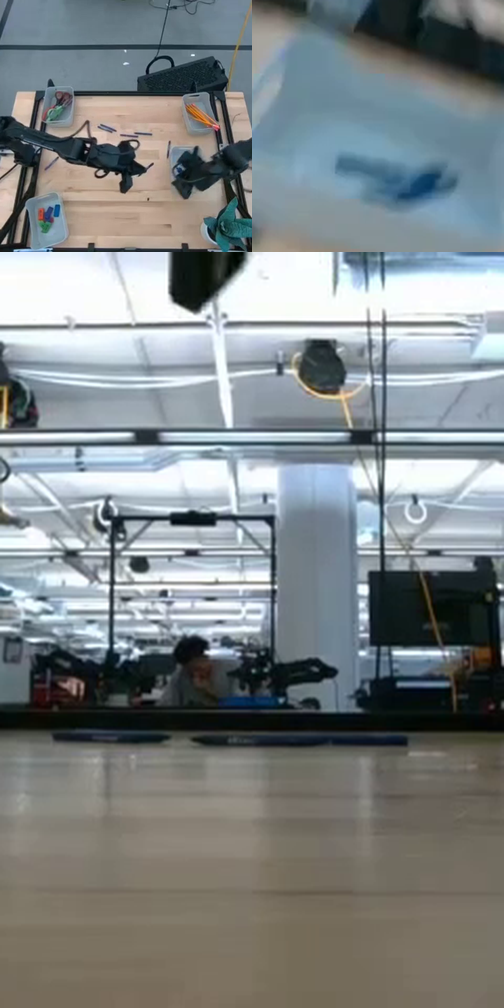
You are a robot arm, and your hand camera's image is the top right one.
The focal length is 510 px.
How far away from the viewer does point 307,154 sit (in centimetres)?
43.2

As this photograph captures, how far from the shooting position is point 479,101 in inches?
19.93

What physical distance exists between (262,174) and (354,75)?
0.138 m

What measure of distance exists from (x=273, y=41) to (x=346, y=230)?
0.223 metres

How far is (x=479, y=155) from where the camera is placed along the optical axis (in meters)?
0.457

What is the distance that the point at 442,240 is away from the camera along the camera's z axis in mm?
351

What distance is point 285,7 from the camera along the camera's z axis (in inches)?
21.60

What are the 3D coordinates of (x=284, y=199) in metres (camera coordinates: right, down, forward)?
(-0.060, 0.050, 0.362)

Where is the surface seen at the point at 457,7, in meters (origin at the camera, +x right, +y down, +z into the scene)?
(0.089, -0.131, 0.572)

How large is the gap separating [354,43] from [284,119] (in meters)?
0.125

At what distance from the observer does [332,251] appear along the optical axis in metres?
0.376

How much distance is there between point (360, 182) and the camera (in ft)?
1.379

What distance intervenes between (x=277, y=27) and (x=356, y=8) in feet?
0.250

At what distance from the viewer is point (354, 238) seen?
1.218ft

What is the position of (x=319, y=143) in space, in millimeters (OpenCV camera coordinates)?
(-44, 15, 441)

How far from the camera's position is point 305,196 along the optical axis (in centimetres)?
35.0
